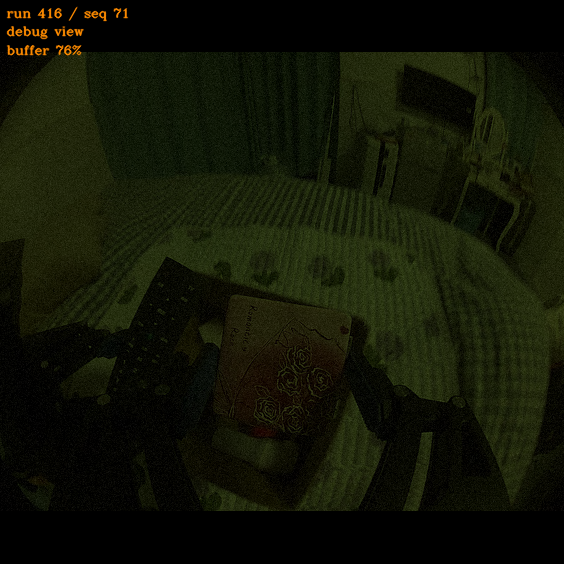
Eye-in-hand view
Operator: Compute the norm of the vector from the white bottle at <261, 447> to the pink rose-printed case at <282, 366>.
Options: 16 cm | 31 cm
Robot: 16 cm
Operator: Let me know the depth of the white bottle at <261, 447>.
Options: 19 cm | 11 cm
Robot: 19 cm
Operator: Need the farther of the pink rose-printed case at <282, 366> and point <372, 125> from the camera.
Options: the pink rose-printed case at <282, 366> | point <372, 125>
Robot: point <372, 125>
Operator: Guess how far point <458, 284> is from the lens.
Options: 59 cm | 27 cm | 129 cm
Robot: 27 cm
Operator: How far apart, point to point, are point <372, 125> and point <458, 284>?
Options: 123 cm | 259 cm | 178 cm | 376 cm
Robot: 178 cm
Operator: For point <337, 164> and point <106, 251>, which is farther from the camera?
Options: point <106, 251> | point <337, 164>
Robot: point <337, 164>
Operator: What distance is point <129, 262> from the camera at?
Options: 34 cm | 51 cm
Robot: 34 cm
